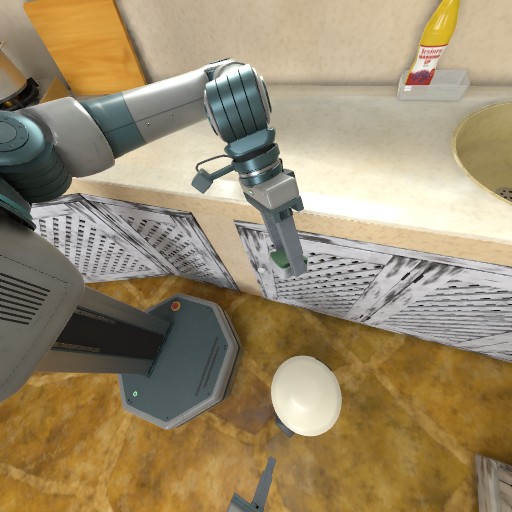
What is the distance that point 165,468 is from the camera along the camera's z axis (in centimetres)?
107.2

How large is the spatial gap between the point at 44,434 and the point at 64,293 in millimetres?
1416

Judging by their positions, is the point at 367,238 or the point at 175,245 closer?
the point at 367,238

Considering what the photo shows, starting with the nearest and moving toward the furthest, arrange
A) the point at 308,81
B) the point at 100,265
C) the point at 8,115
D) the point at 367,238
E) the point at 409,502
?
the point at 8,115
the point at 367,238
the point at 308,81
the point at 409,502
the point at 100,265

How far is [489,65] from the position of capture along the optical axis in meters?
0.649

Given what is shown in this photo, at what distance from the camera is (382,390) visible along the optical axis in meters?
1.089

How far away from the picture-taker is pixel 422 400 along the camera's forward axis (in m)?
1.049

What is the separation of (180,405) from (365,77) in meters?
1.408

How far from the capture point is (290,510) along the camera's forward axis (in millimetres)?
946

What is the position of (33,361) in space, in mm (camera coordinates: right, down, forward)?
(-382, 181, 392)

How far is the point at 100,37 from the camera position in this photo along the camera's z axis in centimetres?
85.8

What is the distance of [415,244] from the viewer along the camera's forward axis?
54.8 centimetres

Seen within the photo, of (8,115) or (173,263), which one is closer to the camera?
(8,115)

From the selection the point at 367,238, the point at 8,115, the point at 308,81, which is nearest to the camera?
the point at 8,115

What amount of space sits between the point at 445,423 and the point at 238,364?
952 mm

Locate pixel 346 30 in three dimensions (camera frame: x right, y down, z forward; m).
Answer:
(0.267, -0.666, 0.674)

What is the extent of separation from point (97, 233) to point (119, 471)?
3.757ft

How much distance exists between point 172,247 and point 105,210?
0.303 metres

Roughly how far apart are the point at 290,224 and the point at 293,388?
70.3 cm

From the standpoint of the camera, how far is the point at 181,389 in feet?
3.221

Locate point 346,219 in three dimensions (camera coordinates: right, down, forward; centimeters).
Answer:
(21.7, -8.7, 54.7)

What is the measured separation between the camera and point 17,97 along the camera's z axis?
0.901m

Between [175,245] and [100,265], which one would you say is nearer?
[175,245]
